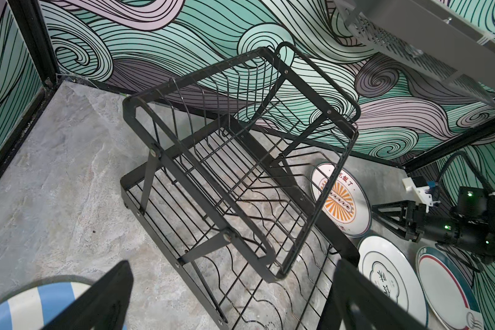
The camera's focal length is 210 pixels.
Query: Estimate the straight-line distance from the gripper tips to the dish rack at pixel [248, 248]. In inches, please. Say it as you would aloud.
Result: Three inches.
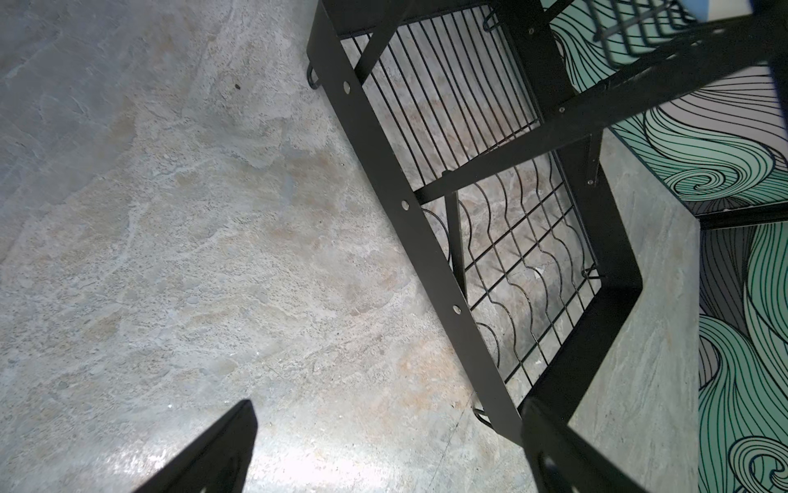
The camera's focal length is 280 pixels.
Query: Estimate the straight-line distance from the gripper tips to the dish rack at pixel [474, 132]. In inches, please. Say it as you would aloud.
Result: Twelve inches.
